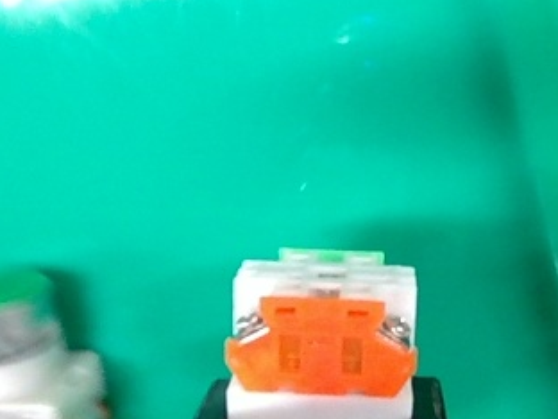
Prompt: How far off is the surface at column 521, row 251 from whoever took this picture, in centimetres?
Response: It's roughly 18.9 centimetres from the lens.

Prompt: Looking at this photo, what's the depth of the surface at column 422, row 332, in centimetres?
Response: About 20.1 centimetres.

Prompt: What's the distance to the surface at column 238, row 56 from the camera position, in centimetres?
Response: Roughly 18.6 centimetres from the viewpoint.

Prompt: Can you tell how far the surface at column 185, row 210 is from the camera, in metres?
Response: Approximately 0.203 metres.

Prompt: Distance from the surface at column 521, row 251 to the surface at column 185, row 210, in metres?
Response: My estimate is 0.096 metres.

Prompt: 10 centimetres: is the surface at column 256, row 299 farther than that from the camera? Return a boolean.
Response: True

